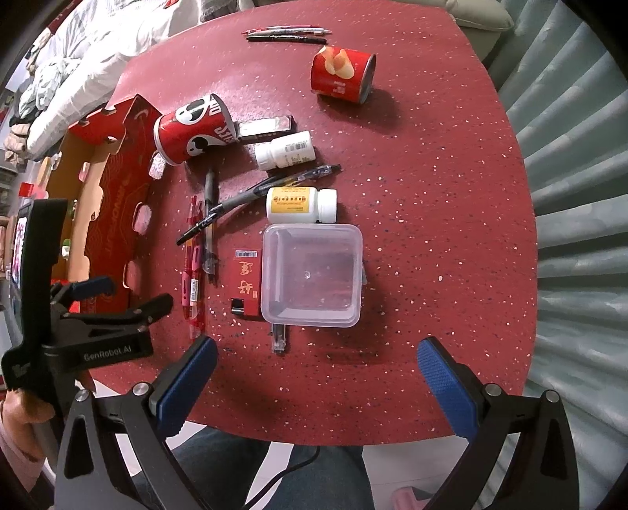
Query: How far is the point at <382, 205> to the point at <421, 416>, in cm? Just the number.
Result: 23.4
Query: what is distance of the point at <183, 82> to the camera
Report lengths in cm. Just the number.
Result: 25.9
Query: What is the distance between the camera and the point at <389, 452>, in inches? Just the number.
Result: 32.6
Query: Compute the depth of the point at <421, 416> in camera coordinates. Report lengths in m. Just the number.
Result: 0.216
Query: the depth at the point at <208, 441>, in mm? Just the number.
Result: 297
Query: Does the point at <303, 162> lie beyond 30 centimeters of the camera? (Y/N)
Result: N
